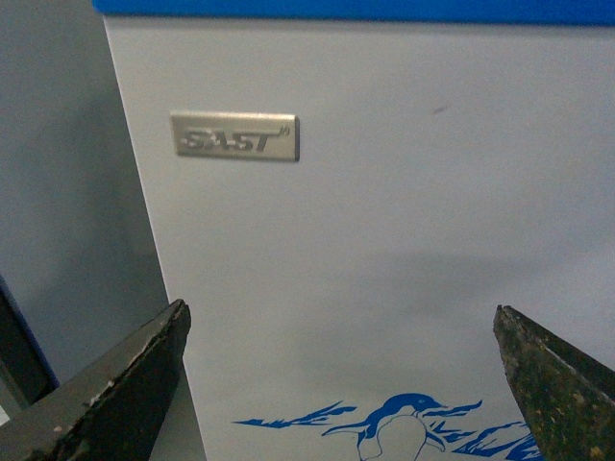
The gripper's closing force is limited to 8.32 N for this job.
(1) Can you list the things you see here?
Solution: White appliance, metal nameplate, blue drawing, two dark gripper fingers
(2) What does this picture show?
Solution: It shows the white front of a fridge-like appliance with a metal nameplate and a blue drawing, seen between two dark gripper fingers.
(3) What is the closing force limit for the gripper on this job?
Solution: 8.32 N
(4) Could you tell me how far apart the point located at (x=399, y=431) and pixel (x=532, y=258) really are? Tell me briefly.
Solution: 18.2 cm or so.
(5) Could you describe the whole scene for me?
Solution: A white appliance that looks like a small fridge fills most of the view, with a blue strip along its top and a metallic nameplate near its upper left. A blue line drawing decorates the lower part of its front. Two dark, speckled gripper fingers reach in from the left and right edges.
